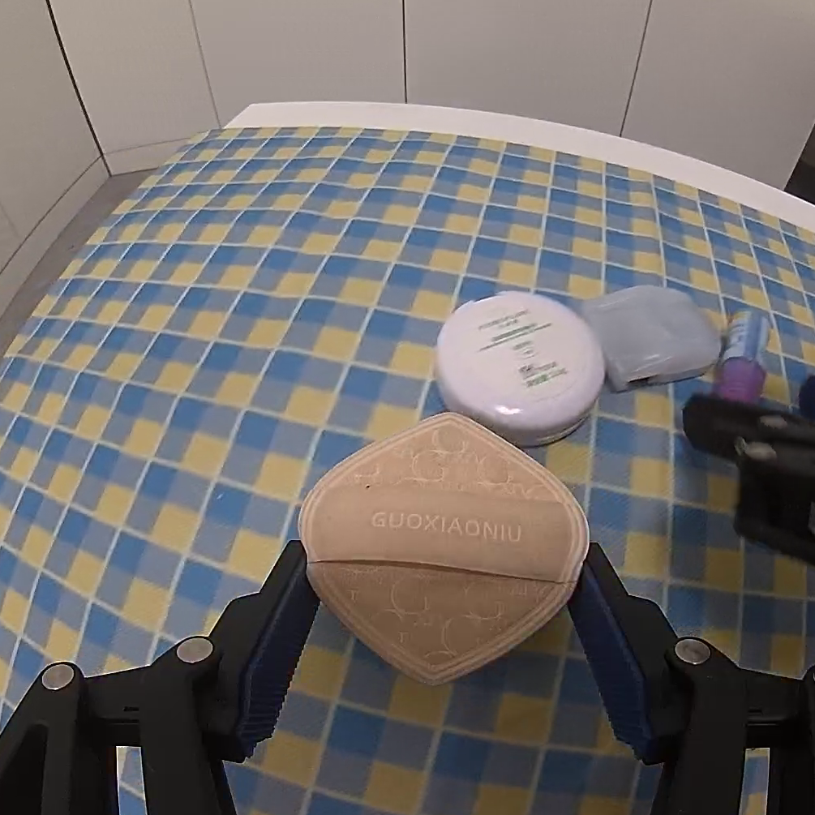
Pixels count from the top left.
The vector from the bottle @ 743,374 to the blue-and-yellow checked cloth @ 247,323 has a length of 188 mm.
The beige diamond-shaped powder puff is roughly 60 mm across.
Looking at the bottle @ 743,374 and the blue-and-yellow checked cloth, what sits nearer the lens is the bottle.
